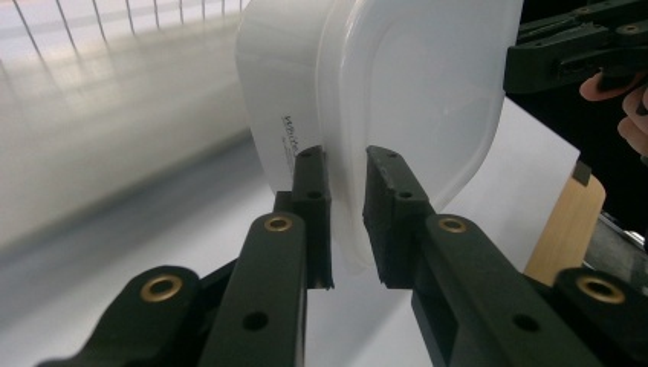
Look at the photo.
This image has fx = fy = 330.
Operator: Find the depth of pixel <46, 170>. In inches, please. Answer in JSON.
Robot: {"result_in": 8.4}
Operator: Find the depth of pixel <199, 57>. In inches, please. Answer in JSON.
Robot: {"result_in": 12.5}
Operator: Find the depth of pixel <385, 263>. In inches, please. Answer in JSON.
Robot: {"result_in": 3.4}
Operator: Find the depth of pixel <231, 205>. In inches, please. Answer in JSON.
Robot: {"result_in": 10.0}
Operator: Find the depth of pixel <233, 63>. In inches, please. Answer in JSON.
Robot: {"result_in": 12.8}
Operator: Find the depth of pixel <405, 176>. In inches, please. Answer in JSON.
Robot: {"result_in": 3.7}
